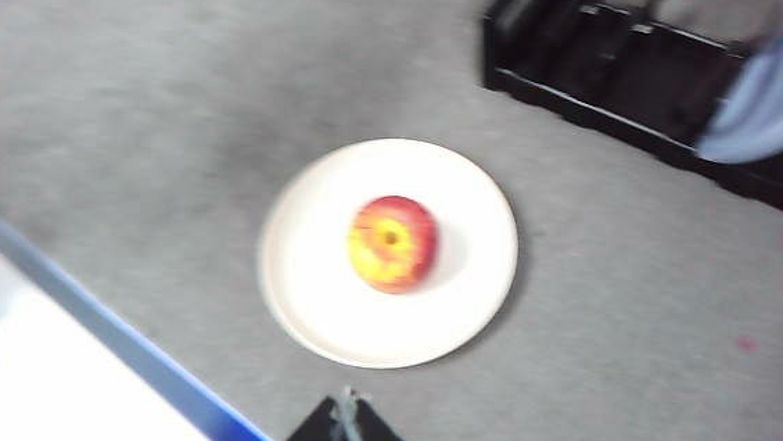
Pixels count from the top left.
A slot cut to match the width of the plate at 356,325 is used for the apple. Is the slot too narrow or too wide for it? -> Too wide.
Would the plate at 356,325 take up more room on the table than the apple? -> Yes.
